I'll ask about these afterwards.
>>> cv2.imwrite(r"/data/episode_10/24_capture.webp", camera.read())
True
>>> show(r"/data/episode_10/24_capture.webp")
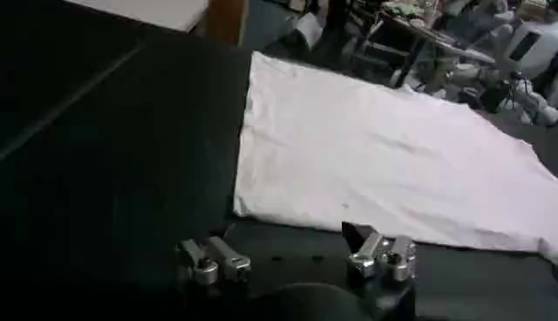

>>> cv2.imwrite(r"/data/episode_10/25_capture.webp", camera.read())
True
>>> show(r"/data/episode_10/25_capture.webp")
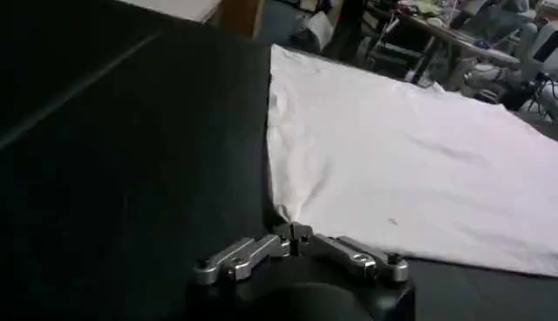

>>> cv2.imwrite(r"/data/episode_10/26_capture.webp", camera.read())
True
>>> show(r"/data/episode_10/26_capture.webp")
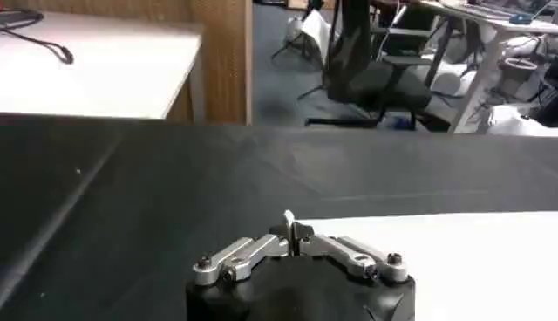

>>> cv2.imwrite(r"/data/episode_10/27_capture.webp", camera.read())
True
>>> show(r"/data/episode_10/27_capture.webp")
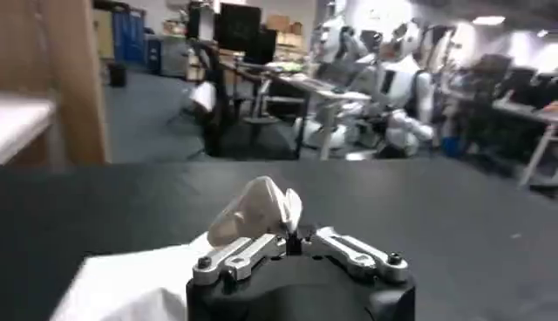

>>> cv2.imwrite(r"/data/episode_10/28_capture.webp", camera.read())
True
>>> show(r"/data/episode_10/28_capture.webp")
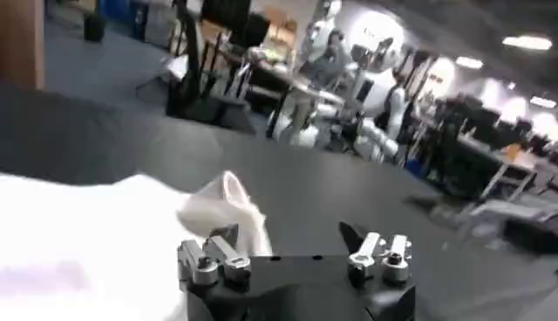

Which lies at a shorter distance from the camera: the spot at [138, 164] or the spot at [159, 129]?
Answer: The spot at [138, 164]
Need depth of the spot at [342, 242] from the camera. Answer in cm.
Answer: 39.5 cm
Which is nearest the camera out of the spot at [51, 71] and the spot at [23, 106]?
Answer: The spot at [23, 106]
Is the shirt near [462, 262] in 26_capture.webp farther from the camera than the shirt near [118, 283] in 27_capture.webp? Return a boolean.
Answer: False
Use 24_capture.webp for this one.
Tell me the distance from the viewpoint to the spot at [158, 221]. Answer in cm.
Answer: 27.0 cm
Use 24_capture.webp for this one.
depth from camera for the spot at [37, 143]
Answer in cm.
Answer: 30.7 cm
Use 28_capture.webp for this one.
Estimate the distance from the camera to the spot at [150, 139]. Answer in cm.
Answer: 45.9 cm
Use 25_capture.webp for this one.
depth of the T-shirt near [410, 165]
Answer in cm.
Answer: 35.9 cm
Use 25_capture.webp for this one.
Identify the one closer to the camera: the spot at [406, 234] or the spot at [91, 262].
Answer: The spot at [91, 262]
